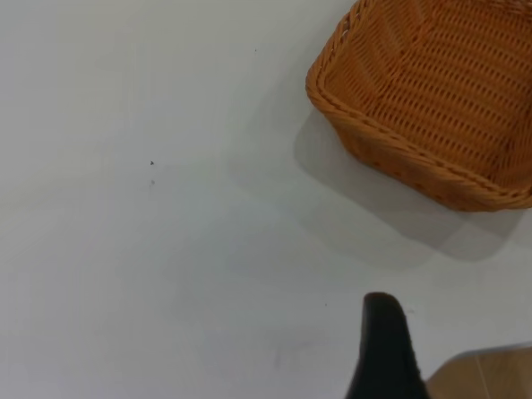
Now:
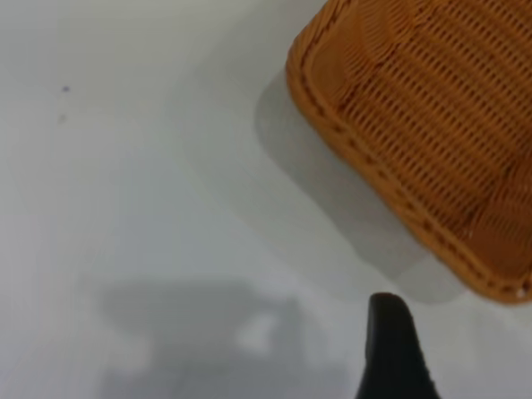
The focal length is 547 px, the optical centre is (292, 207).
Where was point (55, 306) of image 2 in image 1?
[168, 317]
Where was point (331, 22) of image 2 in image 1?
[332, 57]
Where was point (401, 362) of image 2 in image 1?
on the gripper
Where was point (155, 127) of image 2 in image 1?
[221, 175]
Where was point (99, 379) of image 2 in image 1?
[212, 368]
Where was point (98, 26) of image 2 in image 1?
[169, 118]
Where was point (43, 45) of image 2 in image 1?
[132, 138]
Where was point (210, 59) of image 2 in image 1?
[252, 122]
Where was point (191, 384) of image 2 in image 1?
[288, 359]
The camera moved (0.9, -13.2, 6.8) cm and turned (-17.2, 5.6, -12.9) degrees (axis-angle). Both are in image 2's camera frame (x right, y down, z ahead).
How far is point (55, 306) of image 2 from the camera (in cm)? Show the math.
Match in image 1: (168, 317)
Lens distortion: small
Without the rotation = (168, 317) rotated by (17.2, -5.6, 12.9) degrees = (108, 116)
Parallax in y = 116 - 306 = -190 px
Pixels from centre = 116 - 207 = -91 px
Depth = (focal length * move down - pixels from centre * move ahead) / parallax = (547 * (-13.2) - (-91) * 6.8) / (-190) = (-7220.4 - (-618.8)) / (-190) = -6601.6 / (-190) = 34.7 cm
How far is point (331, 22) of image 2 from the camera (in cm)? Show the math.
Match in image 1: (332, 57)
Lens distortion: small
Without the rotation = (332, 57) rotated by (17.2, -5.6, 12.9) degrees = (337, -130)
Parallax in y = -130 - 22 = -152 px
Pixels from centre = -130 - 207 = -337 px
Depth = (focal length * move down - pixels from centre * move ahead) / parallax = (547 * (-13.2) - (-337) * 6.8) / (-152) = (-7220.4 - (-2291.6)) / (-152) = -4928.8 / (-152) = 32.4 cm
